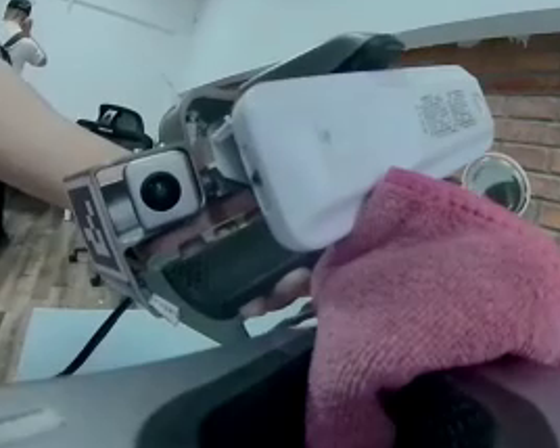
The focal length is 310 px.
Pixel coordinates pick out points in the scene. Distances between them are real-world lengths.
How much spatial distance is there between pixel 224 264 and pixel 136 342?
0.363m

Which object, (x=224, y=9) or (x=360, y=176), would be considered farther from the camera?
(x=224, y=9)

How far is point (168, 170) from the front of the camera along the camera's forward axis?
140mm

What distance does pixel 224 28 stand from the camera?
2157 mm

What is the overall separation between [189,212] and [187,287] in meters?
0.032

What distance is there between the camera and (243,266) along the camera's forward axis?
0.441 feet

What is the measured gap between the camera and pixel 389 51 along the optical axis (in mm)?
101

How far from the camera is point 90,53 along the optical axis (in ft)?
10.520

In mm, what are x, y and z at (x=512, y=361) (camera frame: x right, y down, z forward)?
(57, 38, 65)

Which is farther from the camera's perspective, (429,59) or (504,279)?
(429,59)

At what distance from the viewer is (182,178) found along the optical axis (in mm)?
142

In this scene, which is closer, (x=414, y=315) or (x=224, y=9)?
(x=414, y=315)

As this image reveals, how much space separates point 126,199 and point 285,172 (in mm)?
87

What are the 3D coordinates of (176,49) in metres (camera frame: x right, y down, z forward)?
(-1.316, -2.012, 3.439)

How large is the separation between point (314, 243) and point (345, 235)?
0.044 ft

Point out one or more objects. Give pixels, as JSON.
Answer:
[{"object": "pink cloth", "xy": [425, 277]}]

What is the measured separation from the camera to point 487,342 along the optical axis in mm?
66

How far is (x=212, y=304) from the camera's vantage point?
134 mm
